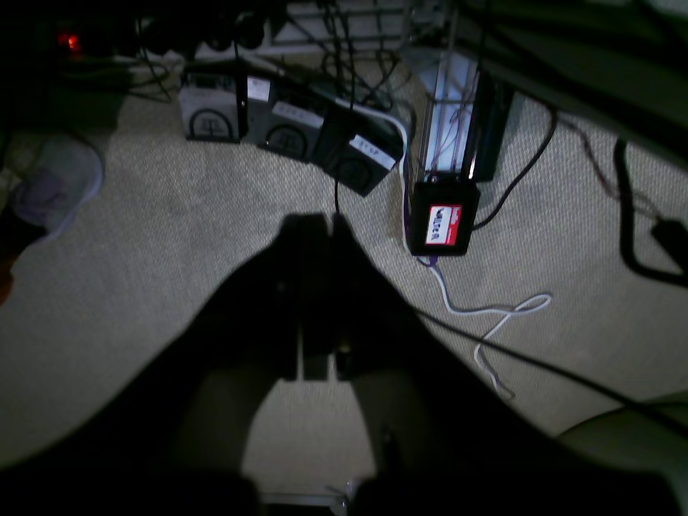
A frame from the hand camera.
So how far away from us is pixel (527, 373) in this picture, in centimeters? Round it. About 95 centimetres.
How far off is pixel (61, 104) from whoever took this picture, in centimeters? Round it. About 58 centimetres.
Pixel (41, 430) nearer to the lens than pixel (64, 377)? No.
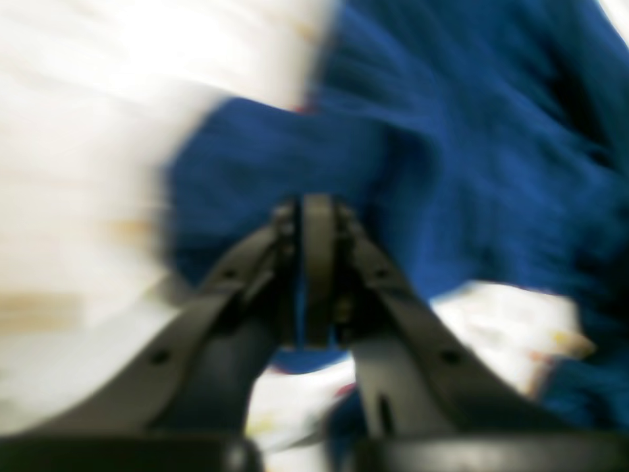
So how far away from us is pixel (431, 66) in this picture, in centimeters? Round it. About 21 centimetres.
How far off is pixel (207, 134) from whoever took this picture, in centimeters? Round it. About 15 centimetres.
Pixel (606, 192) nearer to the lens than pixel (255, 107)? No.
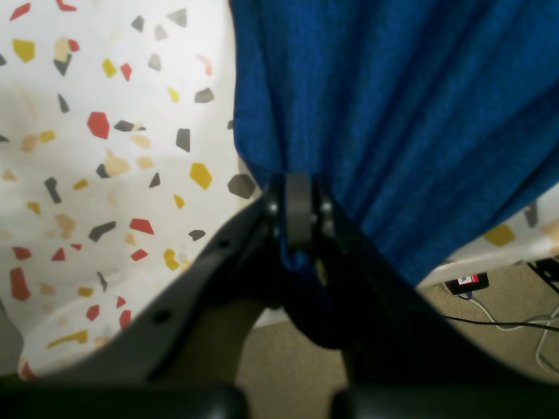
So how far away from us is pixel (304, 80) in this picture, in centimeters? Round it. About 14 centimetres.
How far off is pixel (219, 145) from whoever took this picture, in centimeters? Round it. About 17 centimetres.
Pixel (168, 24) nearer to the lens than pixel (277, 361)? Yes.
